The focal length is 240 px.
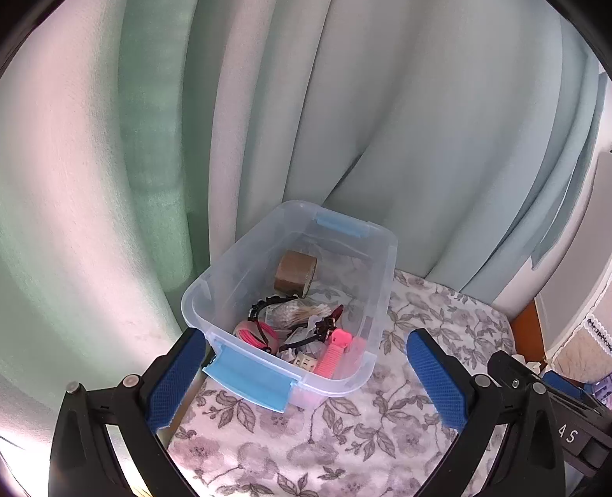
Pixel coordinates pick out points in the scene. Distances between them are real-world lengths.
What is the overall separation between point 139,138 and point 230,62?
12.7 cm

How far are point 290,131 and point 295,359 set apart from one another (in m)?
0.329

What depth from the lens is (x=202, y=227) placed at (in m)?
0.432

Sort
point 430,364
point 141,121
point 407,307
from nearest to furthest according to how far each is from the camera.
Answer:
point 430,364, point 141,121, point 407,307

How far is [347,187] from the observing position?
46.0 cm

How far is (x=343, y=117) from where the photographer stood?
0.360 metres

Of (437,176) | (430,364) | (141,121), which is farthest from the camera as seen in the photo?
(437,176)

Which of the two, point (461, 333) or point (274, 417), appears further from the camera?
point (461, 333)

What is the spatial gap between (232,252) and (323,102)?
277mm

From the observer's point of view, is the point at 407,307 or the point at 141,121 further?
the point at 407,307

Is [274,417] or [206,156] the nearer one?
[274,417]

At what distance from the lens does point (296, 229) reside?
1.460ft

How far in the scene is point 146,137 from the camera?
0.202 metres

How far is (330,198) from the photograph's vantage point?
0.490m

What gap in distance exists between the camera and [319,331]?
32.8cm

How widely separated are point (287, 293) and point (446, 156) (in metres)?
0.376

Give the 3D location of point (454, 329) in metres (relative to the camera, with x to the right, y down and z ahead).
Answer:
(0.334, 0.176, 0.437)

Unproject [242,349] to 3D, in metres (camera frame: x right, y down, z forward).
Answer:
(-0.055, 0.087, 0.190)

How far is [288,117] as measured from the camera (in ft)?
1.016

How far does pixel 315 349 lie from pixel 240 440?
172 millimetres

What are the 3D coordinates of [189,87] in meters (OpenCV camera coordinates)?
(-0.154, -0.218, 0.238)

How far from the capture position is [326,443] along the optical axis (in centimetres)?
24.8

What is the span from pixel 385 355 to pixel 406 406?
105 millimetres
